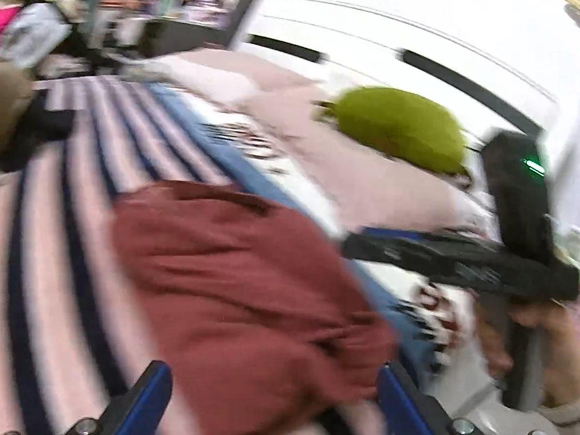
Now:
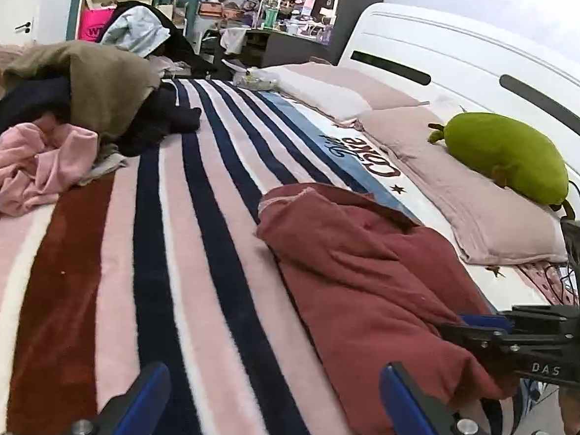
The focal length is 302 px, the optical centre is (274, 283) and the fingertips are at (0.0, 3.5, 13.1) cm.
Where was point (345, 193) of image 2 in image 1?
[196, 187]
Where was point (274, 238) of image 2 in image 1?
[122, 248]
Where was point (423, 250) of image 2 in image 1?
[283, 235]
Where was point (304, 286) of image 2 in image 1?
[151, 294]
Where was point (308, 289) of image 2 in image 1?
[150, 298]
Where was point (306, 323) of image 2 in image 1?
[155, 333]
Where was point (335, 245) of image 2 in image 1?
[164, 249]
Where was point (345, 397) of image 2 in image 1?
[195, 406]
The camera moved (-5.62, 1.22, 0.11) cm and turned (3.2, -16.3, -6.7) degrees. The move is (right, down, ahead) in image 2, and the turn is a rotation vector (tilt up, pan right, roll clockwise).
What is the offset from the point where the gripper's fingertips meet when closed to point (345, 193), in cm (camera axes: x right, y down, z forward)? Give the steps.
In image 1: (196, 187)
Lens distortion: too large to triangulate
Estimated depth ≈ 32.1 cm
Right of the camera ≈ 7.9 cm
Down from the camera ≈ -10.0 cm
From the fingertips = (right, down, depth) − fingertips = (7.9, -10.0, 32.1) − (0.0, 3.5, 13.1) = (7.9, -13.5, 19.0) cm
Between the fingers? no
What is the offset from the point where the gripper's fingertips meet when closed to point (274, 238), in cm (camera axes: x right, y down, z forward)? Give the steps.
In image 1: (122, 248)
Lens distortion: too large to triangulate
Estimated depth ≈ 27.2 cm
Right of the camera = (x − centre x) × depth / focal length = (274 − 274) × 27.2 / 302 = 0.0 cm
Down from the camera = (y − centre y) × depth / focal length = (238 − 283) × 27.2 / 302 = -4.1 cm
From the fingertips = (right, down, depth) − fingertips = (0.0, -4.1, 27.2) − (0.0, 3.5, 13.1) = (0.0, -7.6, 14.1) cm
Between the fingers? no
